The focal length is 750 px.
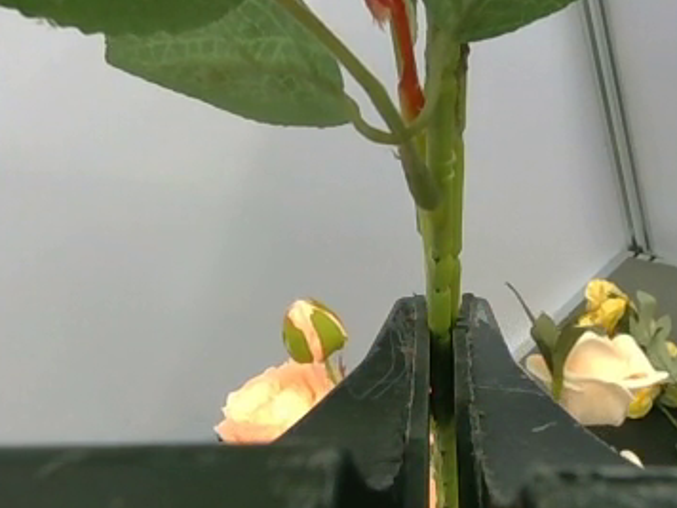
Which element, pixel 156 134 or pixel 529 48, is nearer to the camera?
pixel 156 134

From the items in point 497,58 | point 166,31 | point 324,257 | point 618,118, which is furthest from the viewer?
point 618,118

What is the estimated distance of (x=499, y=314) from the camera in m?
1.000

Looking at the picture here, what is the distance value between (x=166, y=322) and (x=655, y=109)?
2.326 feet

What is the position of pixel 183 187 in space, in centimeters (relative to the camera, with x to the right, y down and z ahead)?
(-14.2, -6.3, 71.7)

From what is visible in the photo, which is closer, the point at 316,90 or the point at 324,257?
the point at 316,90

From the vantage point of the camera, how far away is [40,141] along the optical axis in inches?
25.23

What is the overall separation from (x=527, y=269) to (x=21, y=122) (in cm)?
65.7

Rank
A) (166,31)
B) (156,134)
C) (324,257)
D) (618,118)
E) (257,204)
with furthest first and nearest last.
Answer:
(618,118) > (324,257) > (257,204) > (156,134) > (166,31)

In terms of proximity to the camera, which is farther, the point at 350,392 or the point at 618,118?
the point at 618,118

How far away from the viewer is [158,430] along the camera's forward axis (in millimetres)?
751

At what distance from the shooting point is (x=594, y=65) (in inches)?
39.82

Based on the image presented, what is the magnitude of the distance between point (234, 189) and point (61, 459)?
2.356 feet

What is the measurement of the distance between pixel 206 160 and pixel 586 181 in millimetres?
589

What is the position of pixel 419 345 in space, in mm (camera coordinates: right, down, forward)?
(13, 14, 114)

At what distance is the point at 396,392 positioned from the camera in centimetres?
9.6

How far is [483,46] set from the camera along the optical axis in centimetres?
89.7

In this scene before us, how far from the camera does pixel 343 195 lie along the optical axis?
821 millimetres

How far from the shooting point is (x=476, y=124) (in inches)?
35.86

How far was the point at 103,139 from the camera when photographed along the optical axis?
2.190ft

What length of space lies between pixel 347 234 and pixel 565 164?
0.380 meters

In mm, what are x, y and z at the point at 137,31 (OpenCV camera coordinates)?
(-23, -26, 89)

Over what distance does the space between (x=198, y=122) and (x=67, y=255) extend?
6.49 inches
